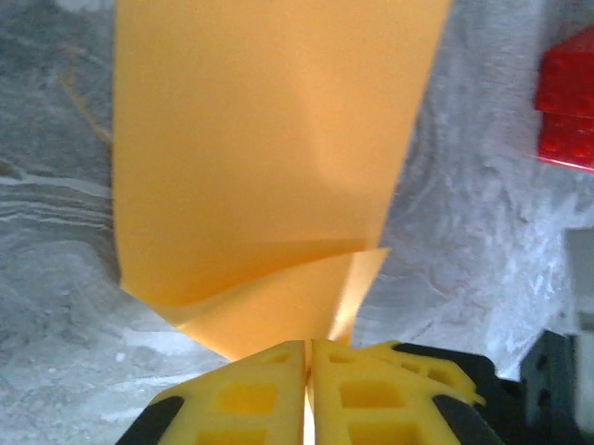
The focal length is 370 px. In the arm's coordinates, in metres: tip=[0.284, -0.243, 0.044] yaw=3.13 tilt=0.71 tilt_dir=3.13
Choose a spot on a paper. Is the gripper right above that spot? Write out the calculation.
Paper: pixel (264, 115)
Spot straight below the gripper: (245, 305)
Gap right in the image ~ 0.011 m
Gap up in the image ~ 0.056 m
Image right, in the arm's axes = (cos(yaw), sin(yaw)) = (cos(3.13), sin(3.13)) = (-1.000, 0.012)
Image up, in the arm's axes = (-sin(yaw), cos(yaw)) = (-0.012, -1.000)
Move = gap right * image right + gap up * image up = 0.011 * (-1.000, 0.012) + 0.056 * (-0.012, -1.000) = (-0.012, -0.056) m
Goal = tip + move = (0.284, -0.243) + (-0.012, -0.056) = (0.272, -0.299) m
Length of the move = sqrt((-0.012)**2 + (-0.056)**2) = 0.057 m
Lined up (within 0.02 m)? 0.057 >= 0.02, so no
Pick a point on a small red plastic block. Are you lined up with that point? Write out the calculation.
Small red plastic block: pixel (566, 87)
Spot straight below the gripper: (245, 305)
Gap right in the image ~ 0.188 m
Gap up in the image ~ 0.054 m
Image right, in the arm's axes = (cos(yaw), sin(yaw)) = (cos(3.13), sin(3.13)) = (-1.000, 0.012)
Image up, in the arm's axes = (-sin(yaw), cos(yaw)) = (-0.012, -1.000)
Move = gap right * image right + gap up * image up = 0.188 * (-1.000, 0.012) + 0.054 * (-0.012, -1.000) = (-0.189, -0.052) m
Goal = tip + move = (0.284, -0.243) + (-0.189, -0.052) = (0.095, -0.295) m
Length of the move = sqrt((-0.189)**2 + (-0.052)**2) = 0.196 m
Lined up (within 0.02 m)? 0.196 >= 0.02, so no
